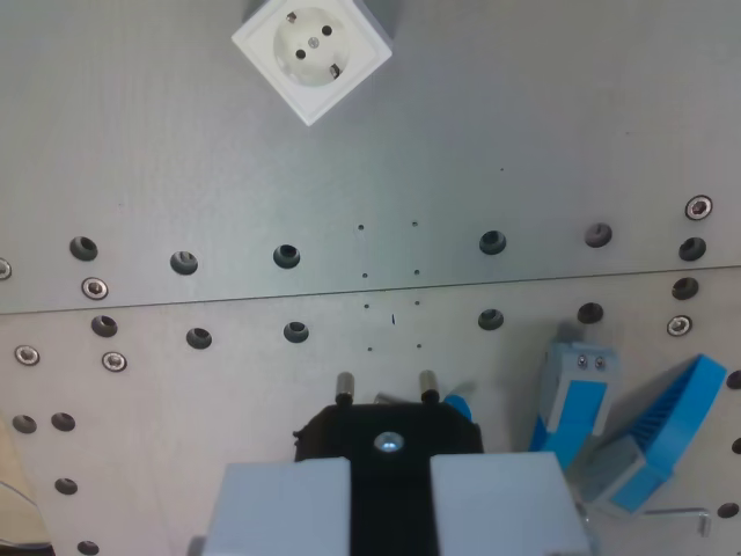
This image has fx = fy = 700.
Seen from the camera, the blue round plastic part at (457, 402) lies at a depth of 0.526 meters.
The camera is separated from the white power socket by 0.379 meters.
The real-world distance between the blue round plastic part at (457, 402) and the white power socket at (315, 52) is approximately 0.276 meters.
